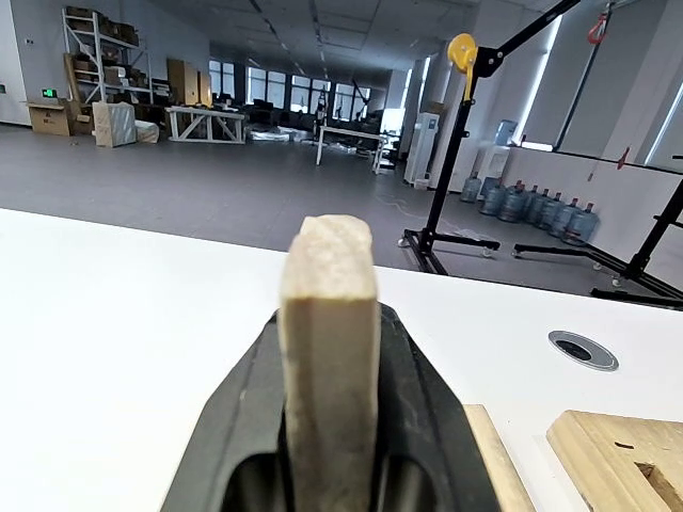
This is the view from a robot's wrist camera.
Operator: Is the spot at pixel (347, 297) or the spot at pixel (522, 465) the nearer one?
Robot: The spot at pixel (347, 297).
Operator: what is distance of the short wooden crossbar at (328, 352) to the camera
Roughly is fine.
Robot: 61 mm.
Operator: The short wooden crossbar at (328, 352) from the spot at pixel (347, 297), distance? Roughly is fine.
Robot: 11 mm.
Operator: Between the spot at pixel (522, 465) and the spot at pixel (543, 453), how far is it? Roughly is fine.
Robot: 20 mm.
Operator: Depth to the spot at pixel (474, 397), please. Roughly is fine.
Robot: 232 mm.
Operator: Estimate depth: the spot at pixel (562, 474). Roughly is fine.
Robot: 182 mm.
